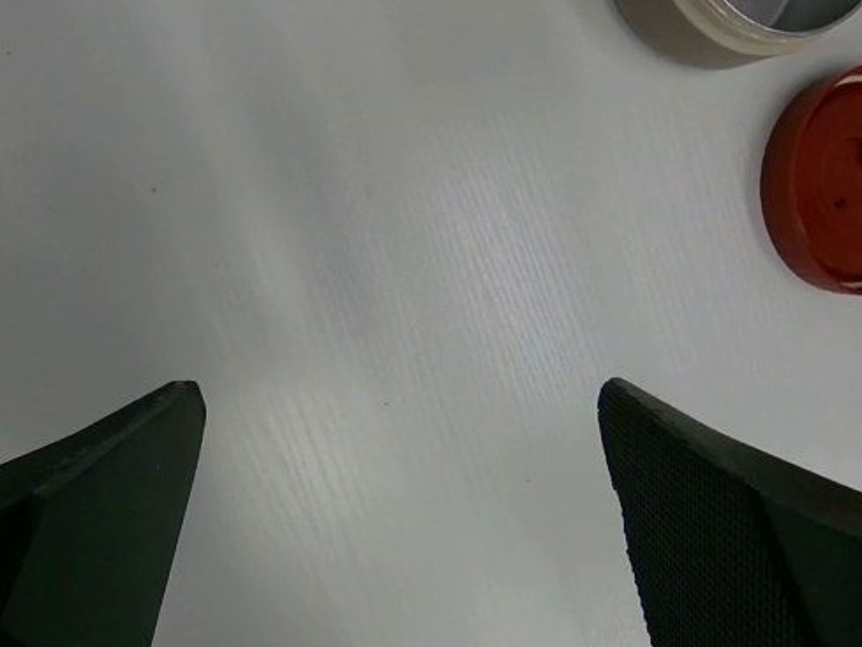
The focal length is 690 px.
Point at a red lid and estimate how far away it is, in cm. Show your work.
Location: (852, 194)
Endpoints: (853, 69), (853, 293)
Size in the image = 293 - 69 = 224 px
Actual size ≈ 11.4 cm
Depth = focal length * actual size / size in the image = 690 * 11.4 / 224 = 35.1 cm
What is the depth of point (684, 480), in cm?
10.4
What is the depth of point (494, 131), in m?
0.303
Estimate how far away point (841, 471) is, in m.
0.374
